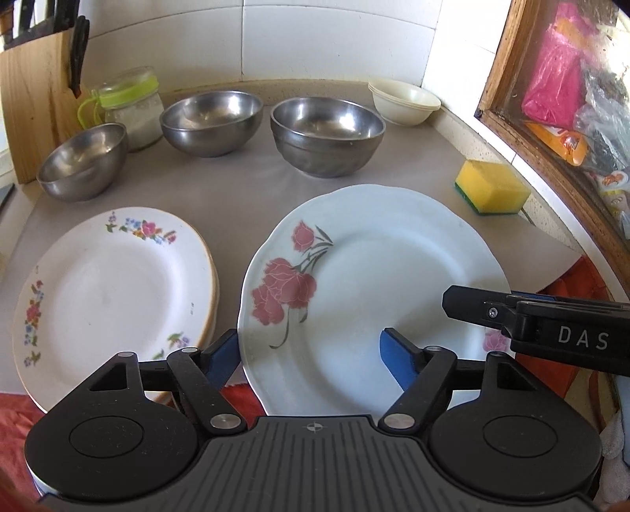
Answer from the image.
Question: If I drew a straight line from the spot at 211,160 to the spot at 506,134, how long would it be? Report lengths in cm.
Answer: 36.3

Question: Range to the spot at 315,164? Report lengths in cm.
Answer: 25.3

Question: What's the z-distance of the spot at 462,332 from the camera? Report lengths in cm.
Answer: 14.1

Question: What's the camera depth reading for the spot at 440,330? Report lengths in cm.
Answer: 14.3

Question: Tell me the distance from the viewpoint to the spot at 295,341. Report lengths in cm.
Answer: 13.3

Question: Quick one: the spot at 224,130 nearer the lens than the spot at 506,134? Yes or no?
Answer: Yes.

